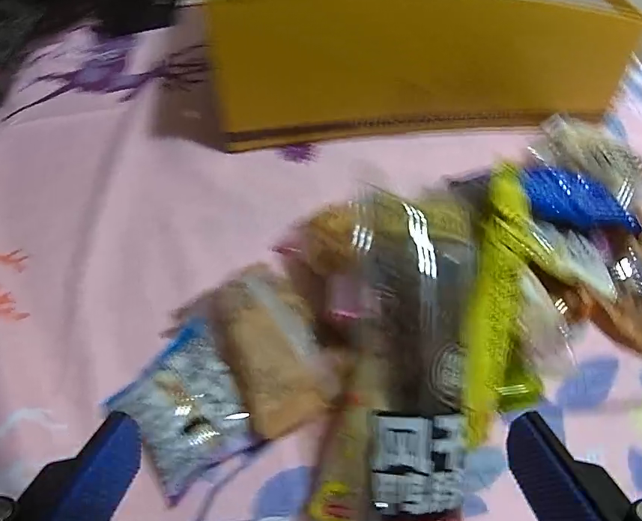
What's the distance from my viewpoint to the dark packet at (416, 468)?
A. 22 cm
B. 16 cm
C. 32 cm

B

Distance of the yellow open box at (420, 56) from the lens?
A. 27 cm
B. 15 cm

A

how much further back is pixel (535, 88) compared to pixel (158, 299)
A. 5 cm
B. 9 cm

A

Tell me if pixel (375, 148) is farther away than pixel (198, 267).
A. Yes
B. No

A

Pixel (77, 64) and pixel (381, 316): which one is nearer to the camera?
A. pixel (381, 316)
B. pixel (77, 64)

A

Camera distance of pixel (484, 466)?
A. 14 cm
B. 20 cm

B

